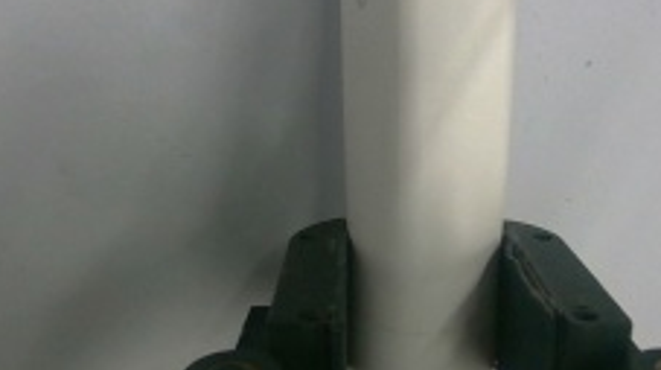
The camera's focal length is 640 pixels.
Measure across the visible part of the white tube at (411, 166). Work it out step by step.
Actual span ≈ 2.1 cm
Edges: (347, 166), (505, 166)
Span in pixels = 505 - 347 = 158 px
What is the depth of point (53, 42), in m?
0.083
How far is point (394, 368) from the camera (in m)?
0.088
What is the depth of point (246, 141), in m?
0.101
